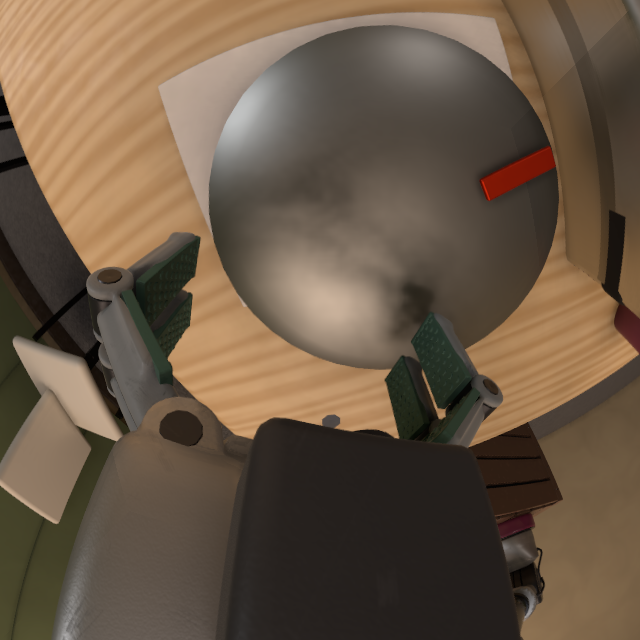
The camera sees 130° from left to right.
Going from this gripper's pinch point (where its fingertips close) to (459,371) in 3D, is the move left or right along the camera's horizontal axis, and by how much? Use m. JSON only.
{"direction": "right", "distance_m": 0.062}

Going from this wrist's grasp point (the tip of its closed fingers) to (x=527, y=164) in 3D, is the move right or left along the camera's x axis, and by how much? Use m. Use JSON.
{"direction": "right", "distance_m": 0.106}

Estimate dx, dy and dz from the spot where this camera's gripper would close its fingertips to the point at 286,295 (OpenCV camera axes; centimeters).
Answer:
(-1.0, -1.2, 1.1)

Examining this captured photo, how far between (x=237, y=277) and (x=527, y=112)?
0.590 ft

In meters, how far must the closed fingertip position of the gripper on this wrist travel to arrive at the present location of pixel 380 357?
0.06

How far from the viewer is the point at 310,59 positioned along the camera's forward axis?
0.08 metres

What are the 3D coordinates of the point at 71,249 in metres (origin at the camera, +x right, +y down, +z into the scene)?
(-1.186, -0.337, 0.950)

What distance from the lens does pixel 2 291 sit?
821mm

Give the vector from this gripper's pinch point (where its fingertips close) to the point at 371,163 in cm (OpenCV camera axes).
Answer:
(2.9, -6.5, -3.0)

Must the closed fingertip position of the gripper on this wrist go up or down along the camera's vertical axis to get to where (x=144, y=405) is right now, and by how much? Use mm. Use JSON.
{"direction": "down", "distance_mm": 19}

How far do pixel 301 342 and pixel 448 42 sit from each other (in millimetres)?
183

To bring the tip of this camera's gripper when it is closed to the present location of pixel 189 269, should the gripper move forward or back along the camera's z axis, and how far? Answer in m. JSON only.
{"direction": "back", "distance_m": 0.026}

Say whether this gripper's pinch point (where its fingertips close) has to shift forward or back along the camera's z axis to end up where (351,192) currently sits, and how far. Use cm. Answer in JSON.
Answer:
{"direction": "back", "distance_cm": 2.3}

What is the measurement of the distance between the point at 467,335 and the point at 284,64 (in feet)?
0.59

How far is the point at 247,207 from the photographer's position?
0.12 metres

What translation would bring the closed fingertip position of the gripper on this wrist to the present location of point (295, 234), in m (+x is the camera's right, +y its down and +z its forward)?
(-0.004, -0.039, -0.009)

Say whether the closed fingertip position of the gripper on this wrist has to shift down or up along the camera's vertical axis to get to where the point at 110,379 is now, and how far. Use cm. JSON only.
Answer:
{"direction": "down", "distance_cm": 2.3}

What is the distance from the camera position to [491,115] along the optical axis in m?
0.09

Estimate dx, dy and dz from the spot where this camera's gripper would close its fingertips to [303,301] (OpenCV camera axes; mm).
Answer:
(-2, -9, 12)

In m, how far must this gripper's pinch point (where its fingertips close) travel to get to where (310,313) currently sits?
0.02
